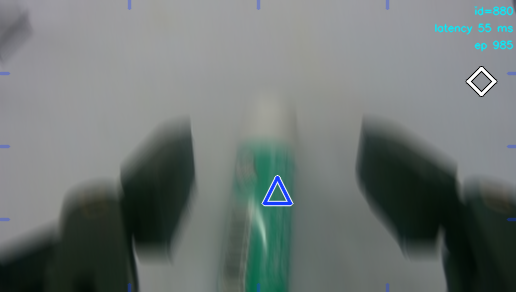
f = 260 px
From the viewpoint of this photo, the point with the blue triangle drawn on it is 3.9 inches away.
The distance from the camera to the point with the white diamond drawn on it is 6.1 inches.
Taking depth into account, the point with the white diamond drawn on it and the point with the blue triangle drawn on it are 5.8 inches apart.
